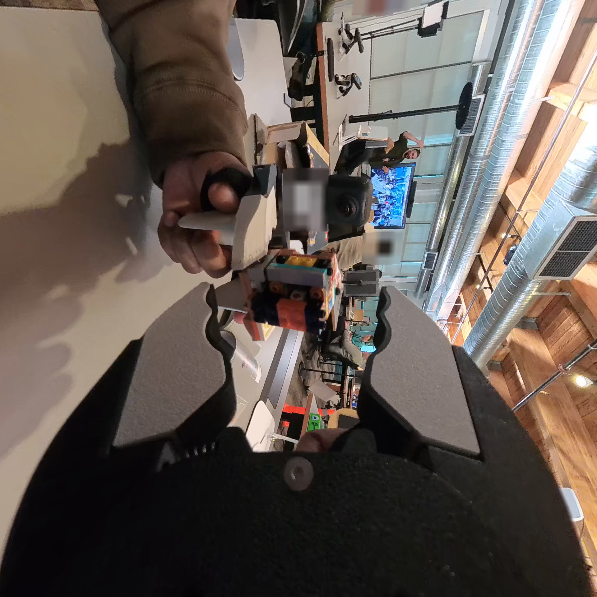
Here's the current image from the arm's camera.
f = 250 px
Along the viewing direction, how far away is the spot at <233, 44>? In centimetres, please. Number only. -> 35.0
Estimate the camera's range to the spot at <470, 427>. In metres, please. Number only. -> 0.063
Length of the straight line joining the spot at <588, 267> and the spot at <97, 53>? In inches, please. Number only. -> 161.4
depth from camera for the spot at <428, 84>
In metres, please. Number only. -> 4.947
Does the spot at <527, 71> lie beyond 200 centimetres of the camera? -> yes
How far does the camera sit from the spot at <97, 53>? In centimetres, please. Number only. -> 19.3
